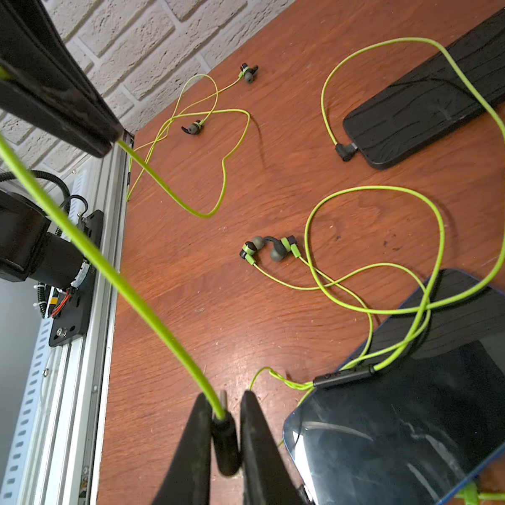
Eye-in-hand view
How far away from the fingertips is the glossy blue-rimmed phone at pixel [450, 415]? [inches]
about 5 inches
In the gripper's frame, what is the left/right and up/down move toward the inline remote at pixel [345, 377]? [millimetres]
right 67 millimetres, then down 48 millimetres
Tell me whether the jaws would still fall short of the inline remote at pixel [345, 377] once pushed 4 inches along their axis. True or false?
false
